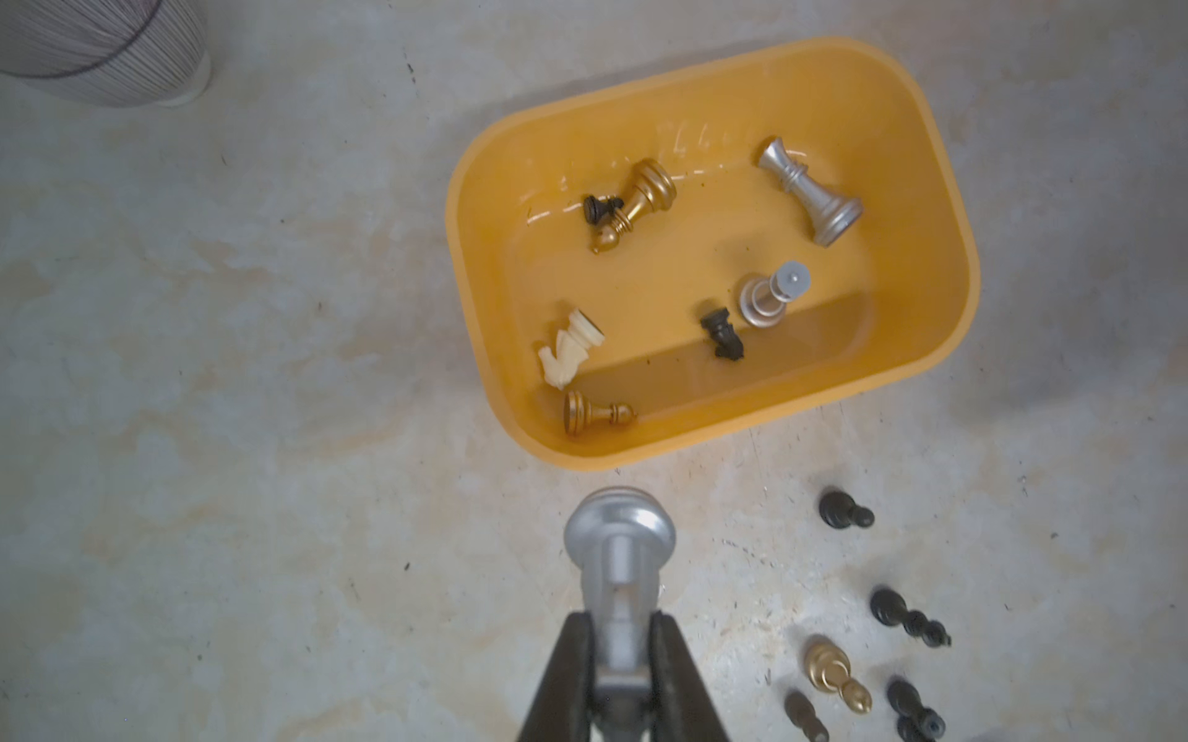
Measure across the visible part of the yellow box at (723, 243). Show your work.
Physical size ≈ 24.1 cm
Opposite edges: (465, 319), (953, 177)
Apparent size = sqrt((953 - 465)^2 + (319 - 177)^2) = 508 px
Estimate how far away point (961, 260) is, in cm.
20.0
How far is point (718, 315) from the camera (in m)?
0.240
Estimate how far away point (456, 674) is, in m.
0.235
